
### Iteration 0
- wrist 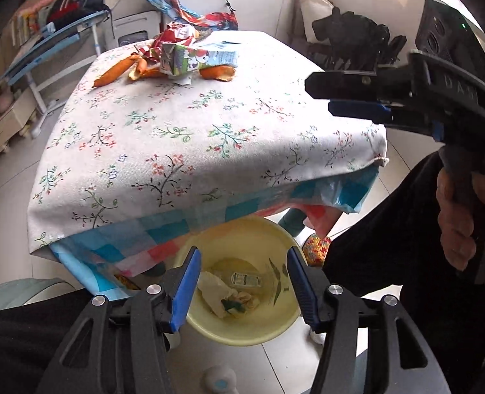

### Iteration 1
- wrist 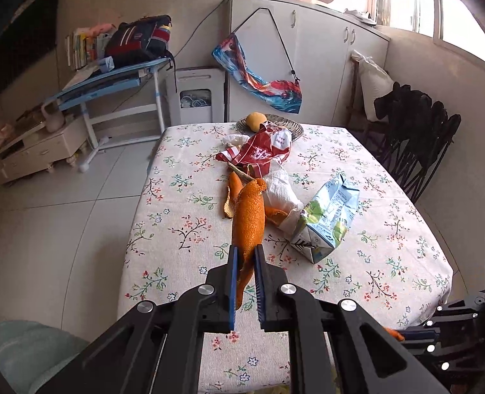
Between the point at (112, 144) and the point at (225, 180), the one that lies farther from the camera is the point at (112, 144).
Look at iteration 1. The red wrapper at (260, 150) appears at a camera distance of 13 inches.
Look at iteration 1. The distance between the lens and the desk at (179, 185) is 12 inches.
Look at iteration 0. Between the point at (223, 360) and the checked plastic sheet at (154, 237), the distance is 16 inches.
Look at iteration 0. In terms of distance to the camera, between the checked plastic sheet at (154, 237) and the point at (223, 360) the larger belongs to the point at (223, 360).
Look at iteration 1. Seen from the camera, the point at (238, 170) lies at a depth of 12 inches.
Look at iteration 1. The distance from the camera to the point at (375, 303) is 7 inches.
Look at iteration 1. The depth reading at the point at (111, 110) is 45 inches.
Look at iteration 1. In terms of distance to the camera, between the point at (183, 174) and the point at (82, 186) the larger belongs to the point at (82, 186).
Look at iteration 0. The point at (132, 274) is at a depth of 13 inches.
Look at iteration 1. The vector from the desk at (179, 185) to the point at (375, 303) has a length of 13 inches.
